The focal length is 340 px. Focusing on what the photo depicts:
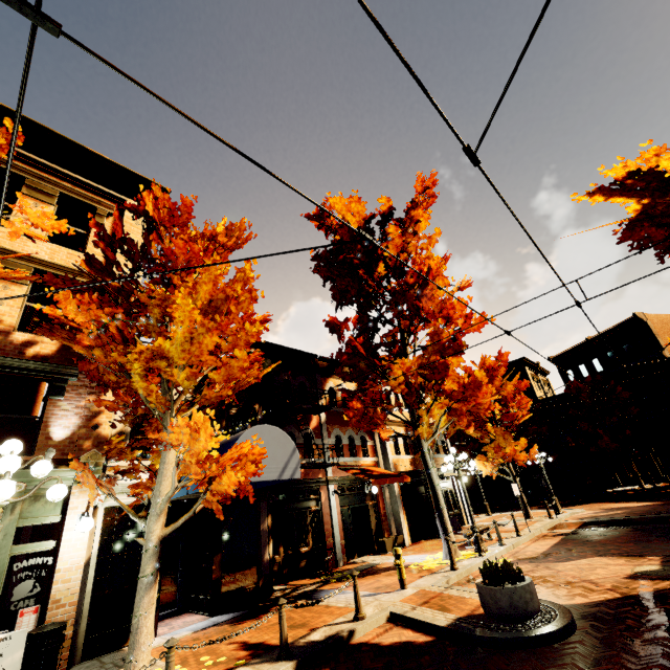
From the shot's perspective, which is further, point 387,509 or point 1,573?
point 387,509

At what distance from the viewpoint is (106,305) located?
7.64m

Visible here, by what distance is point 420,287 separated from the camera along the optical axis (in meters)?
13.2

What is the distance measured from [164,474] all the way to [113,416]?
416 centimetres

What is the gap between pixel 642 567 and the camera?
8289mm

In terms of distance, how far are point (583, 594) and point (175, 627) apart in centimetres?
987

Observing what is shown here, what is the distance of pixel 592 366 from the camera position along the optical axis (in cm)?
3597

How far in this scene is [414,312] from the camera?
506 inches

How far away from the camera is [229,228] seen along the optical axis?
25.2ft

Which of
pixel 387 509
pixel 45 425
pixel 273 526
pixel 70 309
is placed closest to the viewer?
pixel 70 309

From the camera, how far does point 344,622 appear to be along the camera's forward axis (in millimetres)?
7195

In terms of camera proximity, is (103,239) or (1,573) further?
(103,239)

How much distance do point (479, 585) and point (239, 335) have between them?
22.6ft

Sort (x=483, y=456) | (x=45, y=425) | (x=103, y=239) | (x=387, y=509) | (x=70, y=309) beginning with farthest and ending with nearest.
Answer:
(x=483, y=456) → (x=387, y=509) → (x=103, y=239) → (x=45, y=425) → (x=70, y=309)

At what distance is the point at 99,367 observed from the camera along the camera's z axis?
759cm

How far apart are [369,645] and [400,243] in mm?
13205

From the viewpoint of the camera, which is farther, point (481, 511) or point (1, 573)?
point (481, 511)

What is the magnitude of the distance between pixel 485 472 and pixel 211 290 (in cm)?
2135

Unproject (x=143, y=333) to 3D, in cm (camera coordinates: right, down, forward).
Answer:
(-402, -3, 705)

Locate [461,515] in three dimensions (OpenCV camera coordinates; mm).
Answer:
(7990, 11438, 21219)

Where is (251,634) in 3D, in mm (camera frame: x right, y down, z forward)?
(-1830, 6596, 7367)

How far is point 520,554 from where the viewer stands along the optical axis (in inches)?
462

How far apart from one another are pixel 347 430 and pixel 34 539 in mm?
12261
